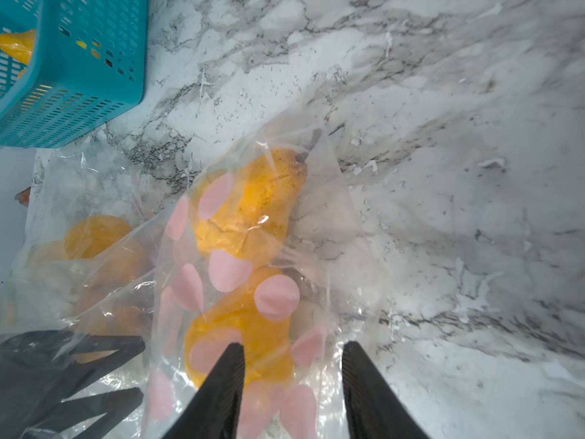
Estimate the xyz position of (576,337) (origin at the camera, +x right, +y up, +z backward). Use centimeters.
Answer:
(12.7, -4.9, -11.3)

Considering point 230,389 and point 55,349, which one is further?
point 55,349

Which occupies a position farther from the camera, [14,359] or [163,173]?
[163,173]

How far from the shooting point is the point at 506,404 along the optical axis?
12.2 centimetres

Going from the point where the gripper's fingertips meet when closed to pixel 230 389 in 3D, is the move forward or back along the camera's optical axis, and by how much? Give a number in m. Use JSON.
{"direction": "back", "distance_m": 0.018}

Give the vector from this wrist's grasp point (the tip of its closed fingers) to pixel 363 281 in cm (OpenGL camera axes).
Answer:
(4.7, 1.3, -6.3)

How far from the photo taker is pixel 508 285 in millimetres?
125

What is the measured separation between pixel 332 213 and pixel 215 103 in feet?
0.523

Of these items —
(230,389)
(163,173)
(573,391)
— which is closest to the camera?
(230,389)

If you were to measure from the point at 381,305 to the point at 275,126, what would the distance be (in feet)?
0.483

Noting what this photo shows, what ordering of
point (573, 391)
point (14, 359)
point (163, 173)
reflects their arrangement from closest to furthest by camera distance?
point (573, 391)
point (14, 359)
point (163, 173)

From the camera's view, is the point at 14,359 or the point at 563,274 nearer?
the point at 563,274

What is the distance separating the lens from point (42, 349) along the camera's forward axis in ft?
0.563

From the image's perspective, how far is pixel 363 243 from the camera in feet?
0.527

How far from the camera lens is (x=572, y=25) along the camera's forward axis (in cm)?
12.0

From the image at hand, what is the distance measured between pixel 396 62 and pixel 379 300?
0.141m

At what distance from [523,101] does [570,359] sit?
0.115 meters

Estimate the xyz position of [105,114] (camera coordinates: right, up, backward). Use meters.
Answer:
(-0.245, 0.129, -0.314)

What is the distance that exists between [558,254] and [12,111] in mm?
464

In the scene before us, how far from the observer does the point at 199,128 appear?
247 mm

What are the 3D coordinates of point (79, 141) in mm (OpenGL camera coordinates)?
(-349, 119, -391)

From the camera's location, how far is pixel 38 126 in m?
0.317

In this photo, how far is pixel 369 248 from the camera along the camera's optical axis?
6.24 inches

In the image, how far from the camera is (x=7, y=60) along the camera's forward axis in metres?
0.396

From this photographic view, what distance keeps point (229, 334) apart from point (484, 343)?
130mm

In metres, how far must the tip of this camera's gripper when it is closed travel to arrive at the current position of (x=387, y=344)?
0.082

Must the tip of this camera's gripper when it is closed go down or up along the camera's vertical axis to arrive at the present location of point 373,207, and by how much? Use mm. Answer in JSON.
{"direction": "up", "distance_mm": 57}
